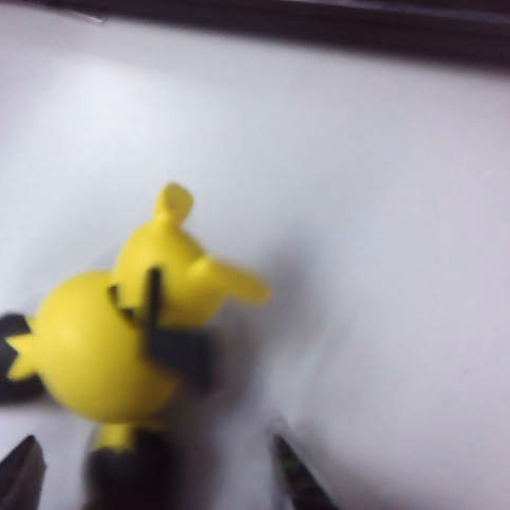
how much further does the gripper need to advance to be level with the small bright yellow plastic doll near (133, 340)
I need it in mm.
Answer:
6
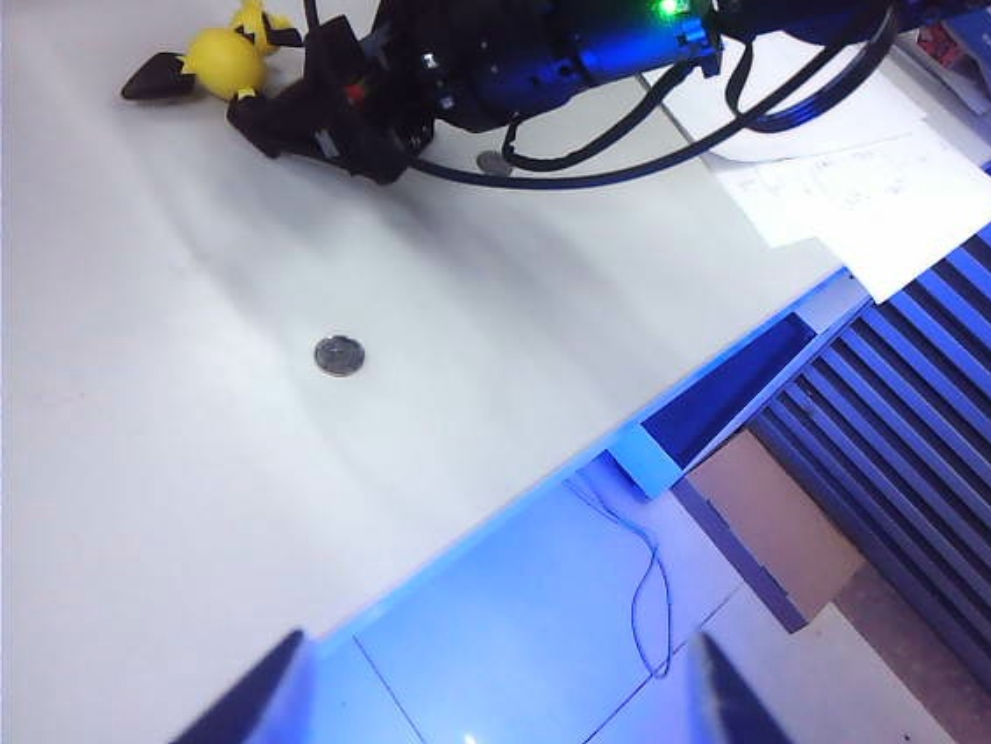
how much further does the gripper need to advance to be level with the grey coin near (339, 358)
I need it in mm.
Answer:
198
